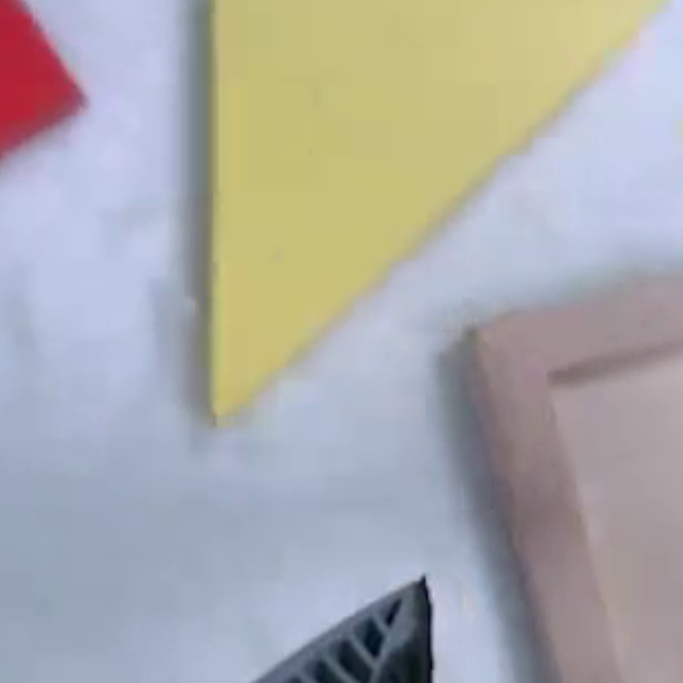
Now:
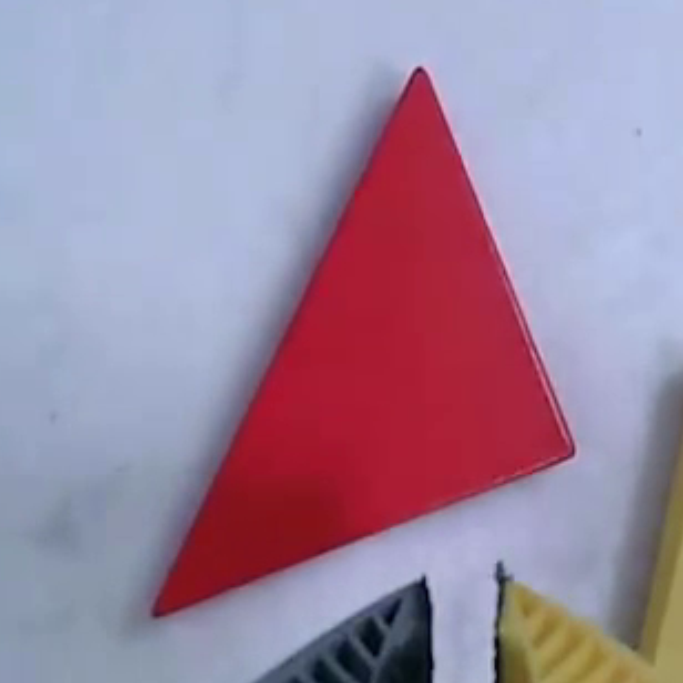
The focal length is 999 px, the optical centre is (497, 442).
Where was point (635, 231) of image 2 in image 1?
out of view
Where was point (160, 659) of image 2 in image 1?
out of view
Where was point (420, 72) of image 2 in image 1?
out of view
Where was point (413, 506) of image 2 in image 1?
out of view
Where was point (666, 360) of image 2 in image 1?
out of view
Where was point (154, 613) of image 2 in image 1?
out of view
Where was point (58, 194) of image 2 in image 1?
out of view
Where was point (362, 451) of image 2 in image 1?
out of view
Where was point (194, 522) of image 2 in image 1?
out of view
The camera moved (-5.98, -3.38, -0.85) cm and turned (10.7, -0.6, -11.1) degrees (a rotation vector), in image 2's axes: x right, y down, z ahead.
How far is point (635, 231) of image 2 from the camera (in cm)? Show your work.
Same point in image 1: out of view, so can't triangulate
Depth by eye: about 16.8 cm
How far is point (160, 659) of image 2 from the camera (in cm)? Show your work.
Same point in image 1: out of view, so can't triangulate
Depth by eye: about 14.8 cm
